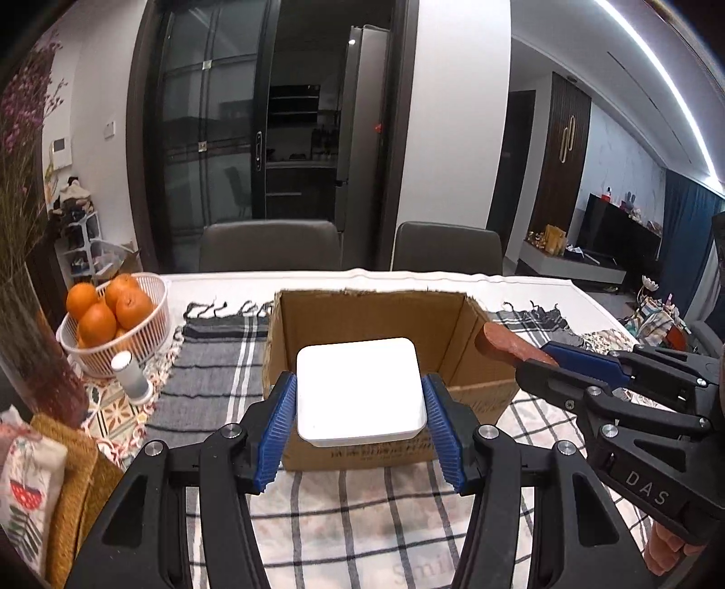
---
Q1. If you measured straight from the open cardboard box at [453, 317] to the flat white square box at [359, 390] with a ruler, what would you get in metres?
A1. 0.268 m

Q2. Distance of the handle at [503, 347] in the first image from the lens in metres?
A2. 0.131 m

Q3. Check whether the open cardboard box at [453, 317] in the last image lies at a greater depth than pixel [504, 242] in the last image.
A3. nope

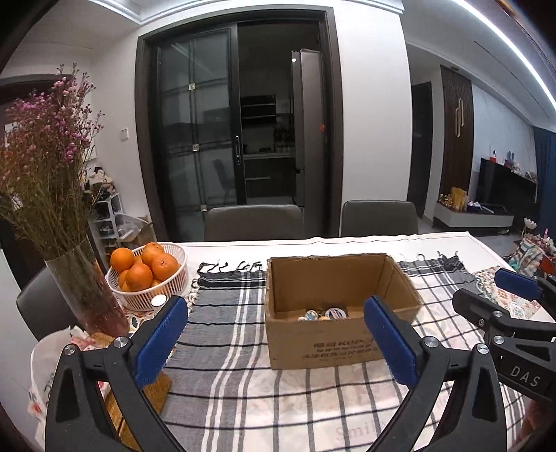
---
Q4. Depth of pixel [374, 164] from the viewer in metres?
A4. 1.406 m

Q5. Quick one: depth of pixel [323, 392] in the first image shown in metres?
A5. 0.112 m

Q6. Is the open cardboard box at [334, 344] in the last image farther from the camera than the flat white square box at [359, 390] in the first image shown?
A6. yep

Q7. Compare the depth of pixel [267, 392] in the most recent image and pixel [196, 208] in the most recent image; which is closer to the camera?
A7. pixel [267, 392] in the most recent image

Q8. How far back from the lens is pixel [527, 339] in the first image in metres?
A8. 0.508 m

